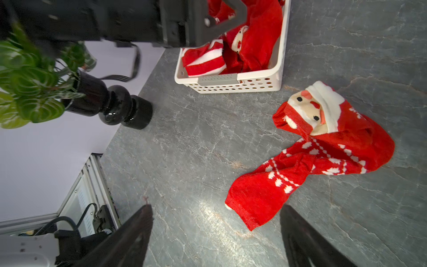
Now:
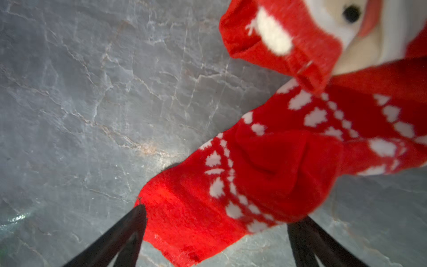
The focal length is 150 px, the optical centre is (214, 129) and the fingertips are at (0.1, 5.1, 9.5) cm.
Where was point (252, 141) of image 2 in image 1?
[285, 159]
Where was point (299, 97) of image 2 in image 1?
[306, 143]
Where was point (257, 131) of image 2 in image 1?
[288, 157]
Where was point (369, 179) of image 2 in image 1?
[346, 183]
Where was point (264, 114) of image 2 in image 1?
[291, 149]
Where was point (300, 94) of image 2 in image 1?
[306, 142]
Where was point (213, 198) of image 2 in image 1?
[269, 179]
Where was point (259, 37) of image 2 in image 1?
[287, 122]
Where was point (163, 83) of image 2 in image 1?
[246, 136]
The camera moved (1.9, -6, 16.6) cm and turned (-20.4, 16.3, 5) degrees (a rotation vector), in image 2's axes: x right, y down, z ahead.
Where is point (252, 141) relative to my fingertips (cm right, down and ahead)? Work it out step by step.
Same point in image 1: (285, 159)
Lens distortion: small, but non-square pixels can throw off triangulation
Depth by eye: about 10.0 cm
Right of the camera = (x - centre x) * depth / focal length = (252 - 214) * 10.0 / 150 = 2.5 cm
Down from the camera = (y - centre y) * depth / focal length = (141 - 129) * 10.0 / 150 = 0.8 cm
From the fingertips = (right, down, depth) - fingertips = (2.5, 0.8, 10.0) - (0.1, 5.1, 9.5) = (2.4, -4.3, 0.5) cm
If I closed now, would that point be between the fingertips? no
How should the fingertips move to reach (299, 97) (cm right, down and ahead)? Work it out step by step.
Same point in image 1: (306, 143)
Lens distortion: small
Without the rotation = (306, 143) rotated by (20.4, -16.3, -5) degrees = (255, 84)
Shift in x = 255 - 299 = -44 px
Pixels from centre = 255 - 214 = 41 px
Depth = (focal length * move right - pixels from centre * move ahead) / shift = (150 * 1.9 - 41 * 16.6) / (-44) = (285 - 680.6) / (-44) = -395.6 / (-44) = 9.0 cm
Right of the camera = (x - centre x) * depth / focal length = (299 - 214) * 9.0 / 150 = 5.1 cm
Down from the camera = (y - centre y) * depth / focal length = (97 - 129) * 9.0 / 150 = -1.9 cm
From the fingertips = (right, down, depth) - fingertips = (5.1, -1.9, 9.0) - (0.1, 5.1, 9.5) = (5.0, -7.0, -0.5) cm
If I closed now, would that point be between the fingertips? no
